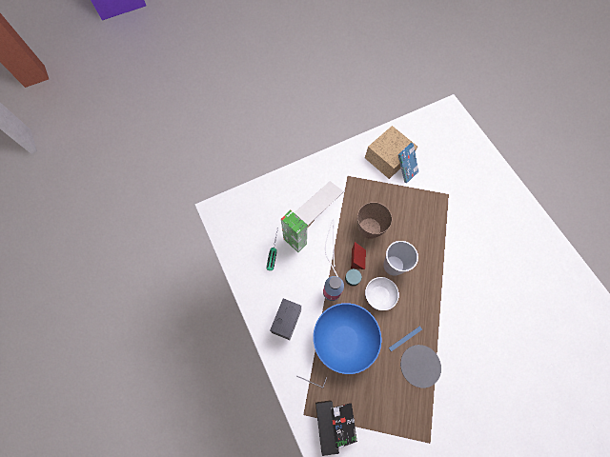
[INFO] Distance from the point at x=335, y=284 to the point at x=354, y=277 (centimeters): 11.7 cm
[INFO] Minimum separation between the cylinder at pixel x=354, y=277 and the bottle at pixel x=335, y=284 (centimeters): 2.3 cm
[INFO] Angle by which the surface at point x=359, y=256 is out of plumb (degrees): 33 deg
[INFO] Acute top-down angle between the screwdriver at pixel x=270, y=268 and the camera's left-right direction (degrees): 81 deg
